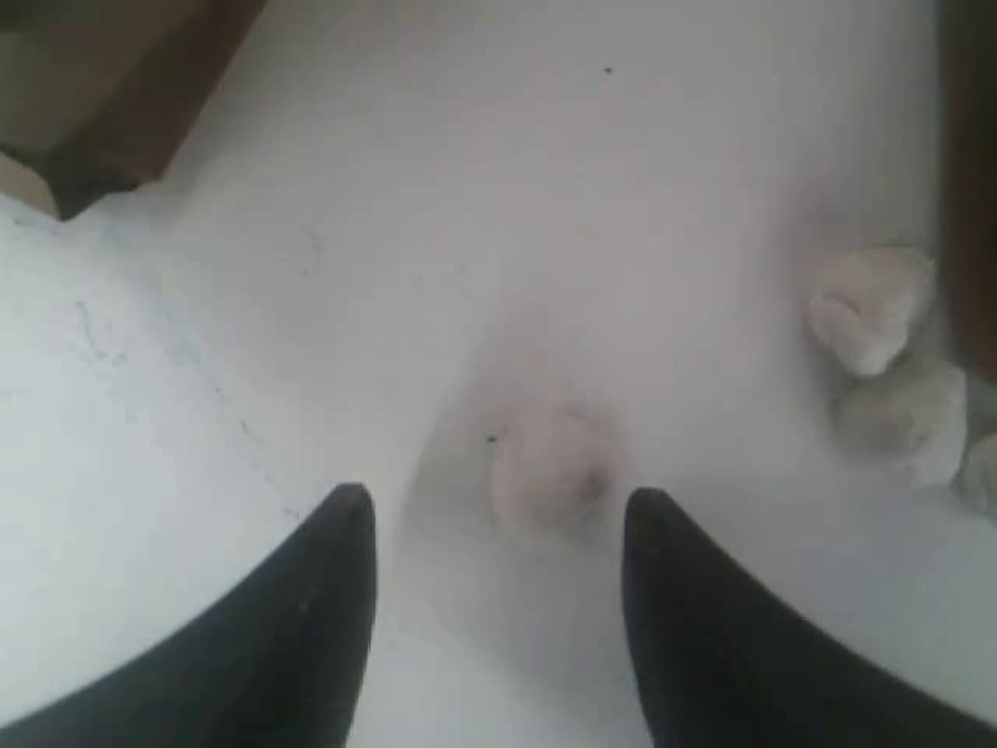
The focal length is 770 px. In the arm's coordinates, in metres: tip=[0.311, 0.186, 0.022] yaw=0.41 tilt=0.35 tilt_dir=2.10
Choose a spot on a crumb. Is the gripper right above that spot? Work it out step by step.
Crumb: at (549, 463)
Going straight down, the gripper lands at: (494, 523)
Gap right in the picture ≈ 0.009 m
Gap up in the picture ≈ 0.010 m
Picture right, in the arm's axes = (cos(yaw), sin(yaw)) = (cos(0.41), sin(0.41)) = (0.917, 0.399)
Picture up, in the arm's axes = (-sin(yaw), cos(yaw)) = (-0.399, 0.917)
Move = gap right · picture right + gap up · picture up = 0.009 · (0.917, 0.399) + 0.010 · (-0.399, 0.917) = (0.004, 0.013) m
Goal = tip + move = (0.311, 0.186) + (0.004, 0.013) = (0.315, 0.199) m
Distance to move = √(0.004² + 0.013²) = 0.014 m
Lined up (within 0.02 m)? 0.014 < 0.02, so yes
